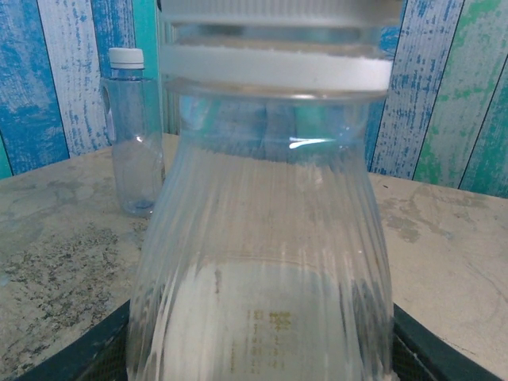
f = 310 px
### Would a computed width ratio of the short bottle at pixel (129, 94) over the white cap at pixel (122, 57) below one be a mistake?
Yes

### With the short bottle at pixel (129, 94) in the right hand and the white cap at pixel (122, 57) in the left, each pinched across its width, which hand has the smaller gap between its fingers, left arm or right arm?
Left arm

